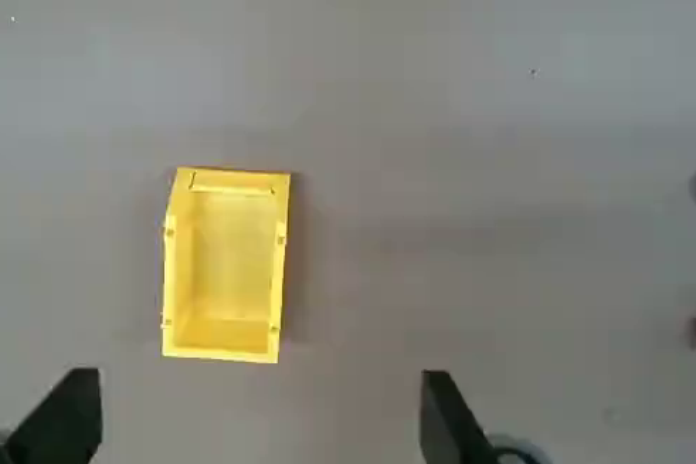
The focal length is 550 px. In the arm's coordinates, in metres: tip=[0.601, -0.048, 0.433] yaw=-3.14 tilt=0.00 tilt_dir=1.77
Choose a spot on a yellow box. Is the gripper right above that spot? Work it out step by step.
Yellow box: at (226, 220)
Where the gripper would land: (291, 200)
Gap right in the image ≈ -0.070 m
Gap up in the image ≈ -0.027 m
Image right, in the arm's axes = (cos(yaw), sin(yaw)) = (cos(-3.14), sin(-3.14)) = (-1.000, -0.002)
Image up, in the arm's axes = (-sin(yaw), cos(yaw)) = (0.002, -1.000)
Move = gap right × image right + gap up × image up = -0.070 × (-1.000, -0.002) + (-0.027) × (0.002, -1.000) = (0.070, 0.027) m
New position = tip + move = (0.601, -0.048) + (0.070, 0.027) = (0.671, -0.021) m
Distance to move = √(0.070² + 0.027²) = 0.075 m
Lined up (within 0.02 m)? 0.075 ≥ 0.02, so no
